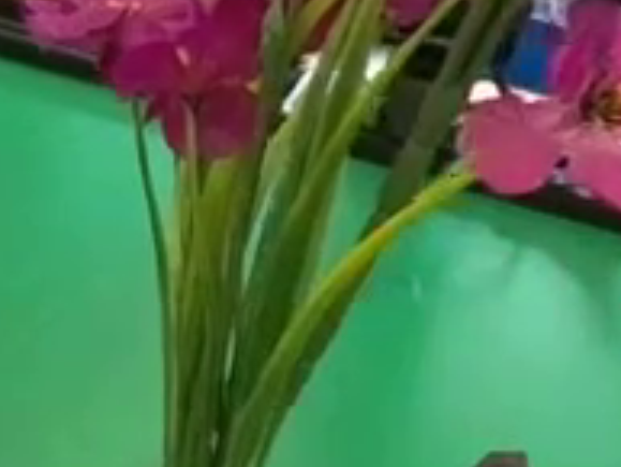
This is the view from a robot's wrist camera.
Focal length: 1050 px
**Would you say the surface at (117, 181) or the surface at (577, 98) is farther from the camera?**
the surface at (117, 181)

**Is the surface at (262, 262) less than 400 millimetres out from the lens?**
yes

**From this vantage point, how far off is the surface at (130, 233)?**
590 millimetres

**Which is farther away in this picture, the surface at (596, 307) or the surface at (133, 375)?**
the surface at (596, 307)

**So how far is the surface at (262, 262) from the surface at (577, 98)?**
88 millimetres

